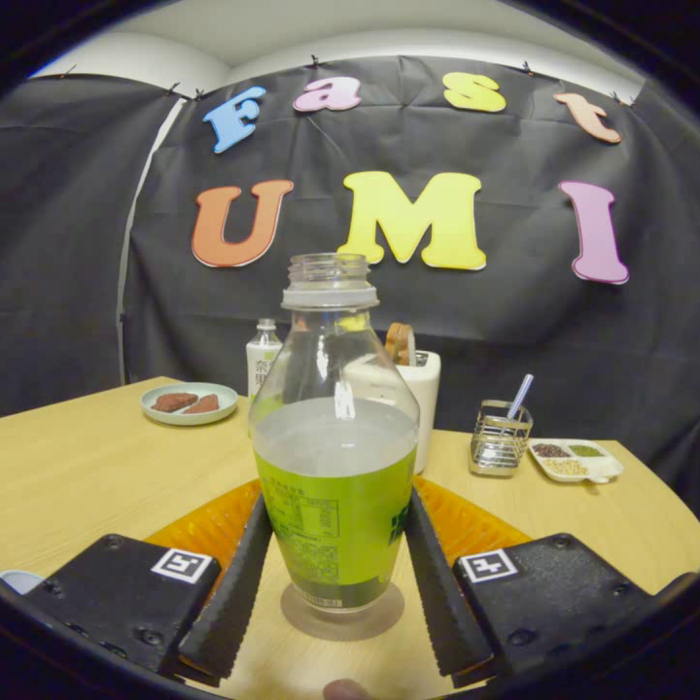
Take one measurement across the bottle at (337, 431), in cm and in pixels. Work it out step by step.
Actual span ~ 5.7 cm
Edge pixels: (250, 427), (416, 436)
Apparent span = sqrt((416 - 250)**2 + (436 - 427)**2) = 166 px
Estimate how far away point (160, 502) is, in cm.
28.0
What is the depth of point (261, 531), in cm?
10.4
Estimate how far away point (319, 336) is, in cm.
10.3
